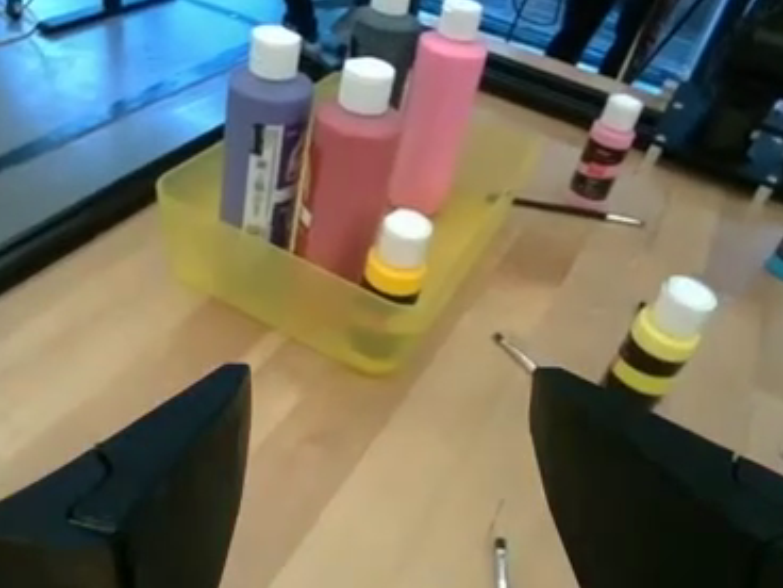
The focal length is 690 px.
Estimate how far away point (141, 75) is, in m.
2.562
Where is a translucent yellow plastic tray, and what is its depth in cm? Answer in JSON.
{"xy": [279, 288], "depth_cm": 40.6}
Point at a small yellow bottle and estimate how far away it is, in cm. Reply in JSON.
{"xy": [662, 341], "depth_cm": 36.6}
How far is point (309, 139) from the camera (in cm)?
40.4
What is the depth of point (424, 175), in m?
0.532
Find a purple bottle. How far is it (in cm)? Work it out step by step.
Pixel: (269, 101)
Opposite edges: (227, 129), (301, 140)
Span in the image = sqrt((301 - 227)**2 + (140 - 129)**2) = 75 px
True span ~ 4.3 cm
Depth = focal length * true span / span in the image = 690 * 4.3 / 75 = 39.6 cm
